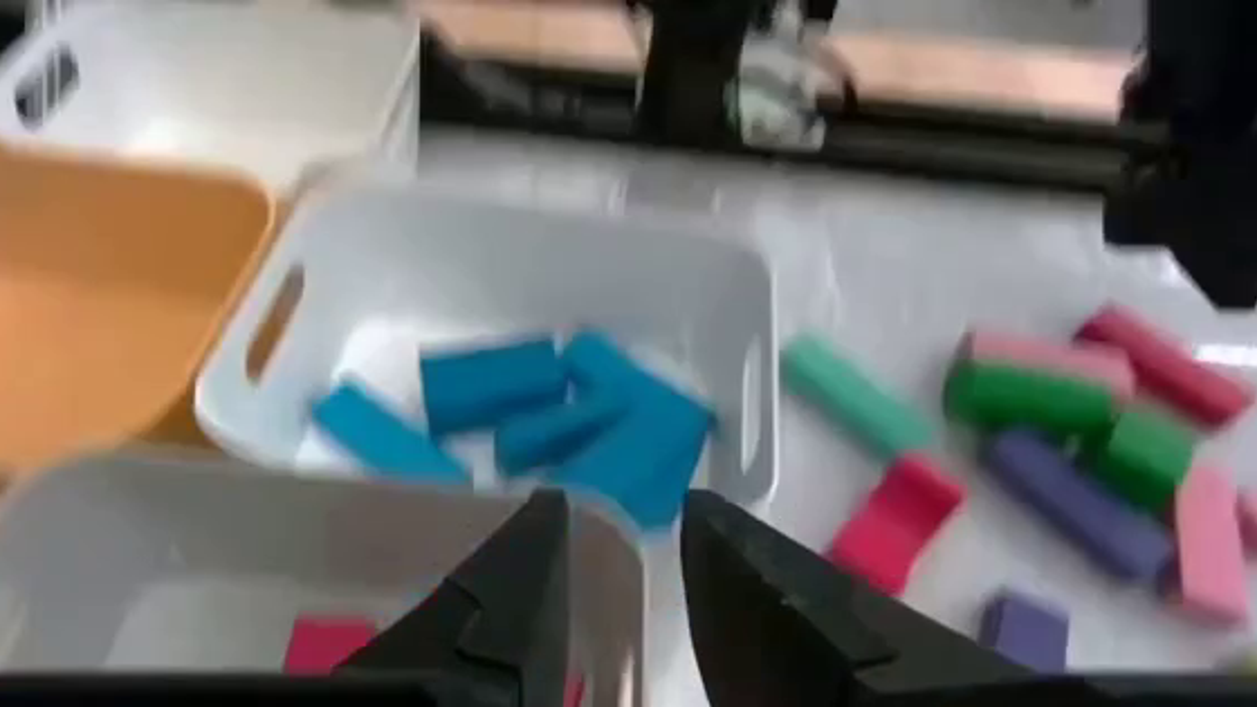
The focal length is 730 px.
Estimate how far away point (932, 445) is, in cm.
34.2
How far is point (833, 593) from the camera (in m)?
0.072
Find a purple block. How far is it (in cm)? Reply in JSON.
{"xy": [1112, 530], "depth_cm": 30.2}
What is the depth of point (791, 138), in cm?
45.2
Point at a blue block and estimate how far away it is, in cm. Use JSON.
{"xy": [488, 382], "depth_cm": 30.6}
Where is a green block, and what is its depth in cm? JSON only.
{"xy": [1002, 396], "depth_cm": 33.1}
